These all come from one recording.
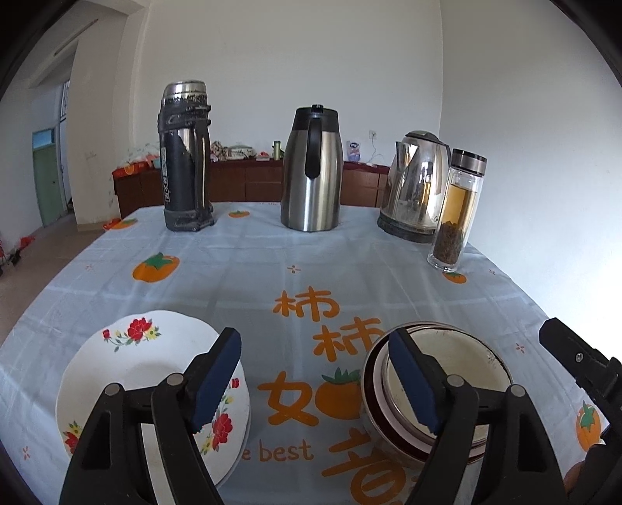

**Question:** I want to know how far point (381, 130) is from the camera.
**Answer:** The depth of point (381, 130) is 215.1 cm.

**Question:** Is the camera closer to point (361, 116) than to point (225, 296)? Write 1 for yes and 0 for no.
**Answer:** 0

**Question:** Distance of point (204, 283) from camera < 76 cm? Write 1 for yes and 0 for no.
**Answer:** 1

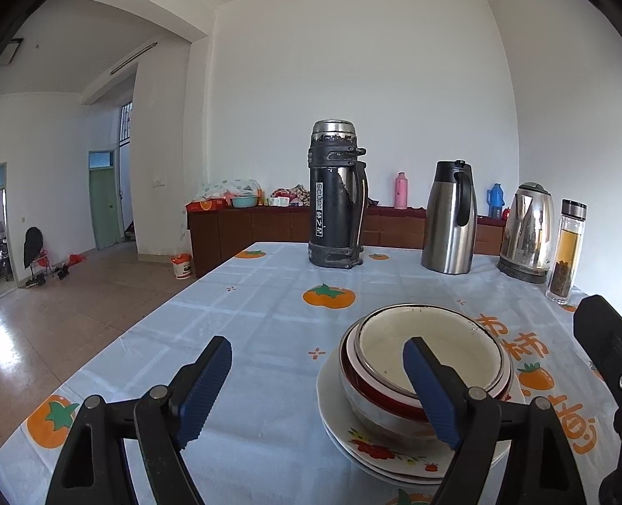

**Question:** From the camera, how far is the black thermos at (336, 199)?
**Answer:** The black thermos at (336, 199) sits 53.7 cm from the camera.

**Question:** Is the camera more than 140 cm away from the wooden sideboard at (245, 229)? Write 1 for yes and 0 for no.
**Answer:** 1

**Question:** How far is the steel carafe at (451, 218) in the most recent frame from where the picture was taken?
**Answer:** The steel carafe at (451, 218) in the most recent frame appears at a camera distance of 49.9 cm.

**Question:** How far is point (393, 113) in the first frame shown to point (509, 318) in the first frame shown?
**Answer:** The distance from point (393, 113) in the first frame shown to point (509, 318) in the first frame shown is 252.2 cm.

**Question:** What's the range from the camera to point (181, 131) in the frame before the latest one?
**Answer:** The depth at point (181, 131) in the frame before the latest one is 35.8 cm.

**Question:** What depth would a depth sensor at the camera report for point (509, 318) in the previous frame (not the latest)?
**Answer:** Point (509, 318) in the previous frame (not the latest) lies at roughly 27.8 cm from the camera.

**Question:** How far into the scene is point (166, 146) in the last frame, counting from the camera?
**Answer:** The picture puts point (166, 146) in the last frame at a depth of 289.4 cm.

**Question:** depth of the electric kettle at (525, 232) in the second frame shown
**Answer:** Seen from the camera, the electric kettle at (525, 232) in the second frame shown lies at a depth of 47.5 cm.

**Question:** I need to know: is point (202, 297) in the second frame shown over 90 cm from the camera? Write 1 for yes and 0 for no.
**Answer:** 0

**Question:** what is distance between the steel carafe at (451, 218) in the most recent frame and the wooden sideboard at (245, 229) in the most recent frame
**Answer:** Measured point to point, the steel carafe at (451, 218) in the most recent frame and the wooden sideboard at (245, 229) in the most recent frame are 219.6 cm apart.

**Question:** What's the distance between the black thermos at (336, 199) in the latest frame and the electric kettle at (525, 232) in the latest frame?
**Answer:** The direct distance between the black thermos at (336, 199) in the latest frame and the electric kettle at (525, 232) in the latest frame works out to 48.8 cm.

